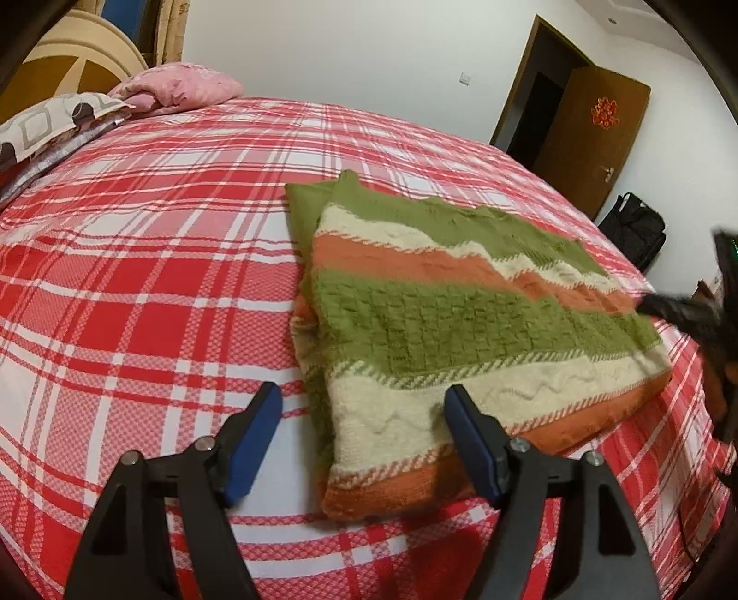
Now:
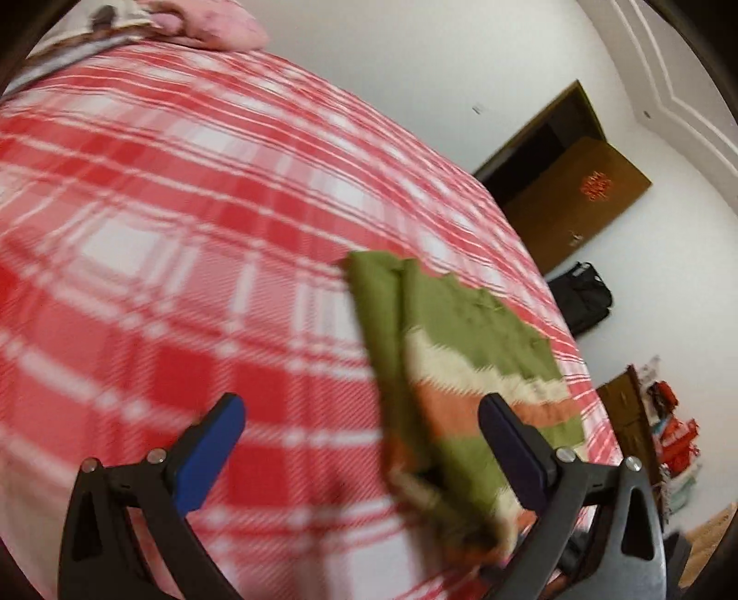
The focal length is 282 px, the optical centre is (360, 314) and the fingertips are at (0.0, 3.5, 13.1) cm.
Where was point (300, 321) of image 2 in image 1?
[232, 233]
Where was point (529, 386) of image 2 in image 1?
[549, 271]
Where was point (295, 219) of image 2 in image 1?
[249, 181]
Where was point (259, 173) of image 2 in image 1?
[221, 165]
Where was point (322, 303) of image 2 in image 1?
[256, 220]
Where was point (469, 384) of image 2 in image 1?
[429, 247]
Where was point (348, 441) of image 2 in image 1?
[253, 306]
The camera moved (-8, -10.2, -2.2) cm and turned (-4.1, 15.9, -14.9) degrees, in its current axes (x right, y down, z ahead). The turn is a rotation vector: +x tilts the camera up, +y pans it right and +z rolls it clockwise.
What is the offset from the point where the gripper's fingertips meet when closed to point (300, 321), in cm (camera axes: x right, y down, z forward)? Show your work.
Same point in image 1: (232, 233)
Lens distortion: too large to triangulate
Estimated depth ≈ 16.7 cm
Right of the camera = (x − centre x) × depth / focal length = (300 − 360) × 16.7 / 282 = -3.6 cm
Down from the camera = (y − centre y) × depth / focal length = (321 − 314) × 16.7 / 282 = 0.4 cm
Offset = (right, down, depth) − fingertips = (-3.6, 0.4, 16.7) − (0.0, 3.5, 13.1) = (-3.6, -3.1, 3.6) cm
Is that point where the fingertips would close? no
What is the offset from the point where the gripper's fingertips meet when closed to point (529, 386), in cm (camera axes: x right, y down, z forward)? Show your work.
Same point in image 1: (549, 271)
Lens distortion: too large to triangulate
Estimated depth ≈ 29.2 cm
Right of the camera ≈ 20.7 cm
Down from the camera ≈ 8.8 cm
Offset = (right, down, depth) − fingertips = (20.7, 8.8, 29.2) − (0.0, 3.5, 13.1) = (20.7, 5.3, 16.1) cm
Is that point where the fingertips would close? no
